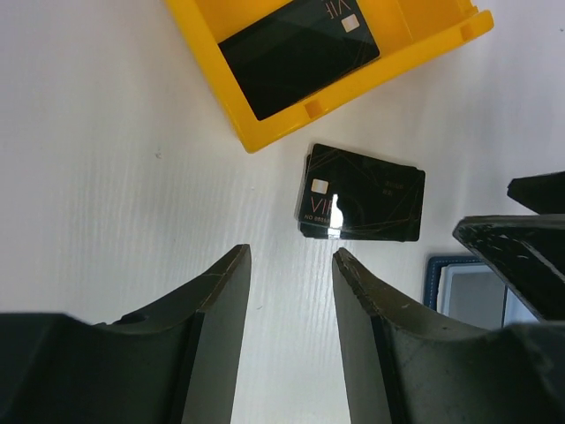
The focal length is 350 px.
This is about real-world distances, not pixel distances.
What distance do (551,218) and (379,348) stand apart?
0.423ft

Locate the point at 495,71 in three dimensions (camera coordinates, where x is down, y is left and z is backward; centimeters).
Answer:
(-10.8, -16.0, -26.2)

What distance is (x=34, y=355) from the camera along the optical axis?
0.03 meters

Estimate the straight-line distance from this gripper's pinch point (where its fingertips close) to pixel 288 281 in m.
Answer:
0.09

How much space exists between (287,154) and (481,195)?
0.525 feet

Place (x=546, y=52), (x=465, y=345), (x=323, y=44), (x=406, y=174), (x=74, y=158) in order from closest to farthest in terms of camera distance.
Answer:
(x=465, y=345), (x=74, y=158), (x=323, y=44), (x=406, y=174), (x=546, y=52)

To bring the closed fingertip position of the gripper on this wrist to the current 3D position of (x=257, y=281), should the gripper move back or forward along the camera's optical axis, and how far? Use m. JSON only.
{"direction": "forward", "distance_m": 0.084}

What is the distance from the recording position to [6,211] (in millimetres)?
193

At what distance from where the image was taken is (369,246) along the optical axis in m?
0.25

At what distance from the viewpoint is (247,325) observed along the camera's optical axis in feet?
0.77

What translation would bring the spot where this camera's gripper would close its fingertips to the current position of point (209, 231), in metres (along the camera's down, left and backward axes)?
(-0.007, 0.051, -0.073)

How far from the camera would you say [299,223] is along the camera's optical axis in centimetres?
23.6

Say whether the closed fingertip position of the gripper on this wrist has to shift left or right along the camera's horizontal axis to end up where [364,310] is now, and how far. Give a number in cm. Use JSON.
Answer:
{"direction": "right", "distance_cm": 1.9}

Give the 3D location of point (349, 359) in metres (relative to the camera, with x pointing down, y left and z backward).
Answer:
(0.047, -0.020, -0.110)

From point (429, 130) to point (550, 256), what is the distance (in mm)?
129

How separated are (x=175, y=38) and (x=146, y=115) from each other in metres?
0.05

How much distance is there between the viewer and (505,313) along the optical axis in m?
0.27

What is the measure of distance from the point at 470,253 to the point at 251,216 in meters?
0.18

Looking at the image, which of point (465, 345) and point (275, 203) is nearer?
point (465, 345)

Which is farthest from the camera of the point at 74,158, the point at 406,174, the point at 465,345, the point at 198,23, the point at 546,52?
the point at 546,52

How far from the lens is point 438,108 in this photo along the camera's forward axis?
0.831ft

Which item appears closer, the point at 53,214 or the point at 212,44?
the point at 212,44

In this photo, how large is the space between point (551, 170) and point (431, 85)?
133 mm

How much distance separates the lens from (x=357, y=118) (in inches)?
9.41

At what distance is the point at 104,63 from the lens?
198mm

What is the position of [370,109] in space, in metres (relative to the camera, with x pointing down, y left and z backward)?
(-0.072, -0.058, -0.241)

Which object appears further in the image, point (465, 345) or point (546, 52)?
point (546, 52)
